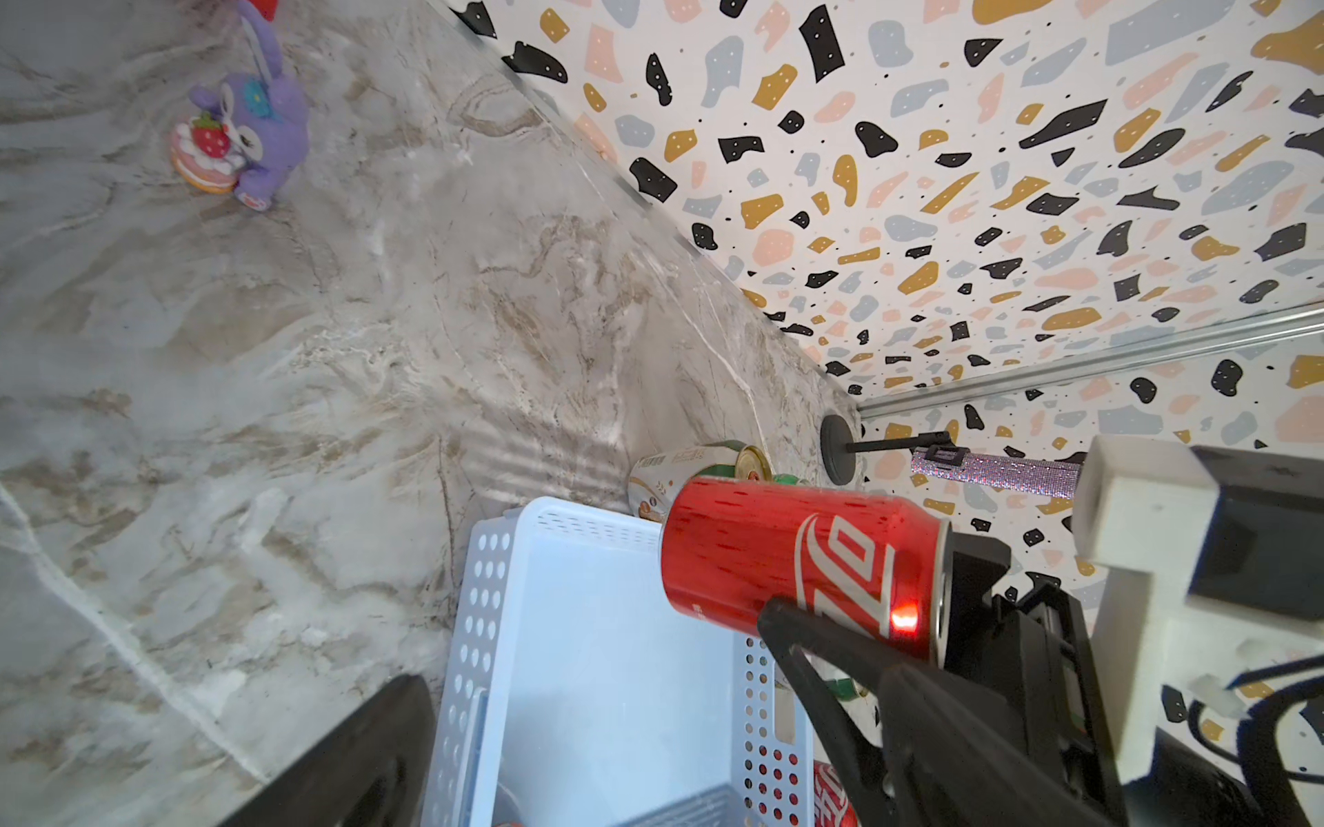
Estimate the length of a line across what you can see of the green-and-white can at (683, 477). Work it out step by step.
True size ≈ 11.7 cm
Opposite edges: (628, 499), (758, 449)
Size in the image = √((758 − 628)² + (499 − 449)²) = 139 px
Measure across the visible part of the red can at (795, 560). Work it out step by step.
True size ≈ 11.0 cm
Opposite edges: (662, 539), (950, 586)
Size in the image = √((950 − 662)² + (586 − 539)²) = 292 px
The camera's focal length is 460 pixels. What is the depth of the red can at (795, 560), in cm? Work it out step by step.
Distance from the camera = focal length × true size ÷ size in the image = 460 × 11.0 ÷ 292 = 17.3 cm
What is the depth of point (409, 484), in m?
0.281
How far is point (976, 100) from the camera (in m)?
0.398
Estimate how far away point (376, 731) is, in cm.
7.7
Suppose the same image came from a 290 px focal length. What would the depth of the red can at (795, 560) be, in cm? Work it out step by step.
Distance from the camera = focal length × true size ÷ size in the image = 290 × 11.0 ÷ 292 = 10.9 cm
